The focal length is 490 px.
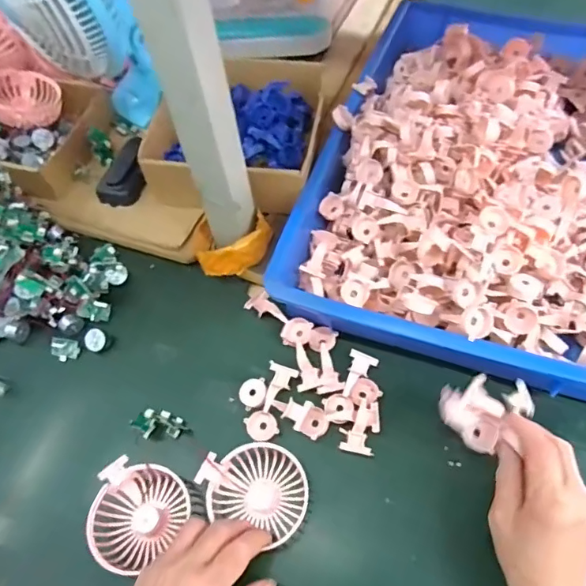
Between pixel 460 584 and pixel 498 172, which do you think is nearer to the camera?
pixel 460 584

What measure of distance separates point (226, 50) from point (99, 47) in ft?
0.700

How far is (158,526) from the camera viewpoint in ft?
1.456

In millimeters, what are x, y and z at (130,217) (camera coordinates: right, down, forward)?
(-201, -93, 626)

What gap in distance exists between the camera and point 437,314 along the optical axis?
1.543ft

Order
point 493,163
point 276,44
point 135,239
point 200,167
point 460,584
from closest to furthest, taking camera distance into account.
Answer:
point 460,584
point 200,167
point 493,163
point 135,239
point 276,44

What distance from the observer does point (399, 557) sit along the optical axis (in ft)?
1.382

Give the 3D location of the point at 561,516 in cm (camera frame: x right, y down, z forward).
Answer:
(18.5, 15.3, 32.2)

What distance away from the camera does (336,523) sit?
1.464 ft

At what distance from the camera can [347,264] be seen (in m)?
0.535

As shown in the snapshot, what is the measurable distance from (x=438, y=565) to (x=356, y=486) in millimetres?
96

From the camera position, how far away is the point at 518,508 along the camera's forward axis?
35.2 centimetres

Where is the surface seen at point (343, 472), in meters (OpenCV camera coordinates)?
(0.048, 0.173, 0.461)

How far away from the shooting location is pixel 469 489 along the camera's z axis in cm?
43.3

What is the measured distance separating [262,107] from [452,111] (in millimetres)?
231

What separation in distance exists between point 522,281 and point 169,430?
0.370 m

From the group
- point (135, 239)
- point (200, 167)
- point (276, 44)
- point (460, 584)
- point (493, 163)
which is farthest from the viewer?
point (276, 44)

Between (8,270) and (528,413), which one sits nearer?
(528,413)

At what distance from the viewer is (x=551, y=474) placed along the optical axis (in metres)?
0.338

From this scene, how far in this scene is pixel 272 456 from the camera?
0.466 m

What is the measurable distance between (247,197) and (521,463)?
0.365 meters

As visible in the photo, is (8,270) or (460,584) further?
(8,270)

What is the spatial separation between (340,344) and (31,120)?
0.479m
